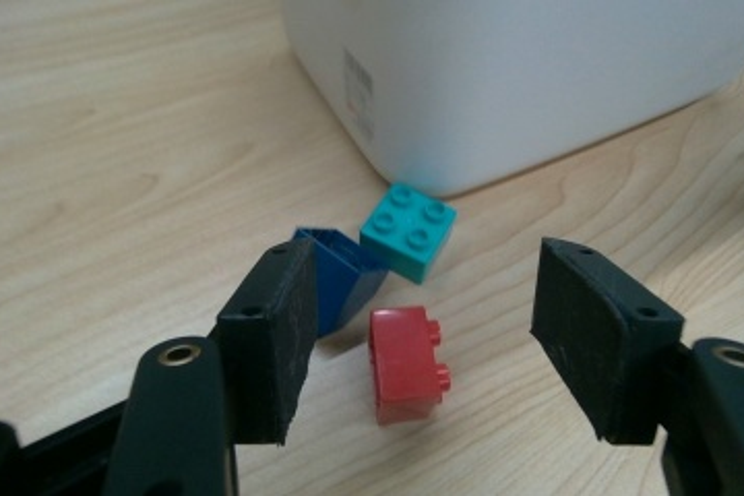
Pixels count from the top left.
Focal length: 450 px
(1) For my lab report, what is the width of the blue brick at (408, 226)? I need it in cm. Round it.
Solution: 3
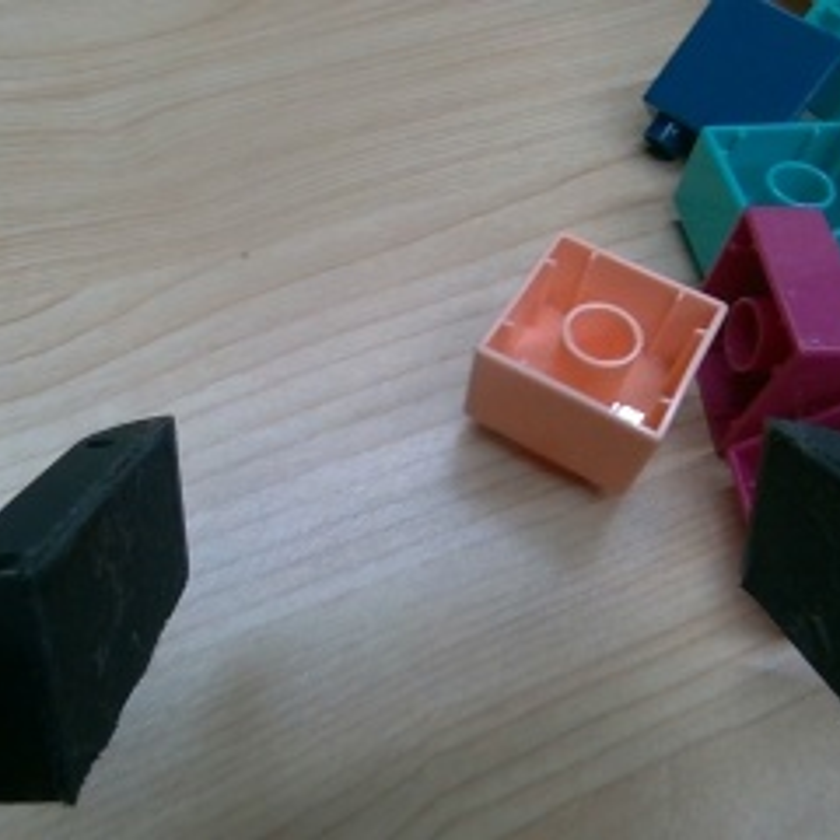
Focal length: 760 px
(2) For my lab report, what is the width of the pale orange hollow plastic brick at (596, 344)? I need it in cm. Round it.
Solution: 3
